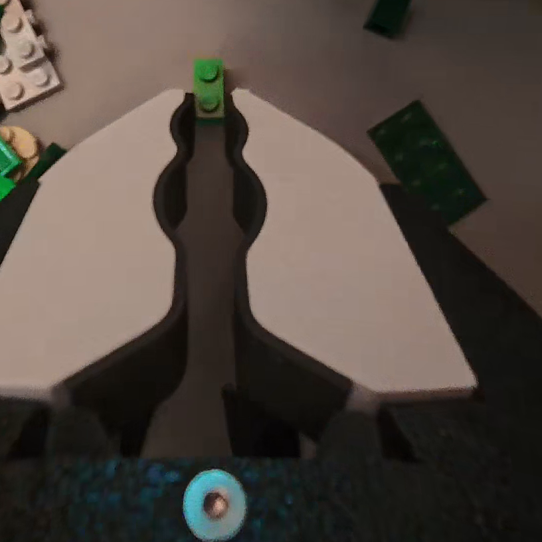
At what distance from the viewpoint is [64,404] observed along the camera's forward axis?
0.066 meters

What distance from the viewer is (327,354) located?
2.89 inches

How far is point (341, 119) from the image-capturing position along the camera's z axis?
14.4cm

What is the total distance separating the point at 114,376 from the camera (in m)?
0.070

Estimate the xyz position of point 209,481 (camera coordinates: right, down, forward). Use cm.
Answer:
(-0.7, 1.9, 5.8)

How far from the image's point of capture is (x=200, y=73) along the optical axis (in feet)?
0.419

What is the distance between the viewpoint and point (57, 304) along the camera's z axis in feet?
0.242

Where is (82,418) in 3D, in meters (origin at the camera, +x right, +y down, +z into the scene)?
(-0.022, 0.015, 0.064)

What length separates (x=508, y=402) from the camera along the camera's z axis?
0.235 feet

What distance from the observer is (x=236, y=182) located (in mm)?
102

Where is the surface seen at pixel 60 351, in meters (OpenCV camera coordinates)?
(-0.027, 0.009, 0.069)

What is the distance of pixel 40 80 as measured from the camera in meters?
0.130
